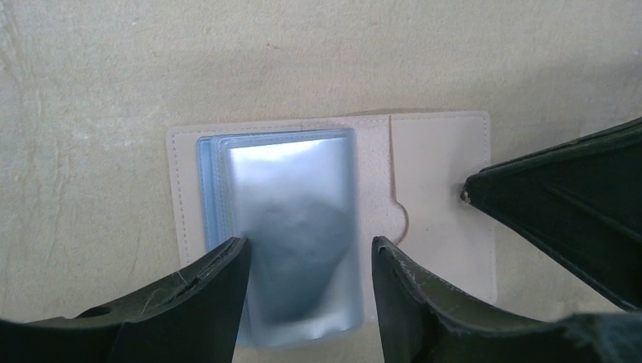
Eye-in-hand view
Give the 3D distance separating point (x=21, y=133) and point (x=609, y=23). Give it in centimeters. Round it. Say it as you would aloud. Twenty-nine centimetres
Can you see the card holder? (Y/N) Y
